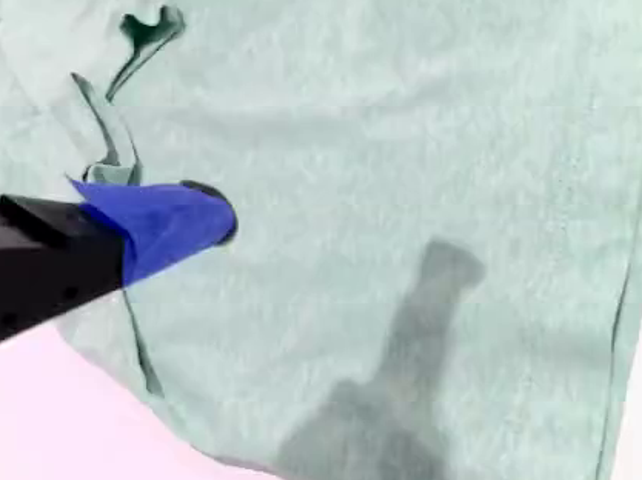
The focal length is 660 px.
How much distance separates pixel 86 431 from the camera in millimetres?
230

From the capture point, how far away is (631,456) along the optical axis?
0.136m

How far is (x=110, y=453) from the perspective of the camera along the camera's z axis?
22.1cm

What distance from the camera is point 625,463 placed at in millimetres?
136

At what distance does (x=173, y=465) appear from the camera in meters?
0.204

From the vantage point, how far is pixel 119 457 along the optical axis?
218mm

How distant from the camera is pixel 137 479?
0.211 metres
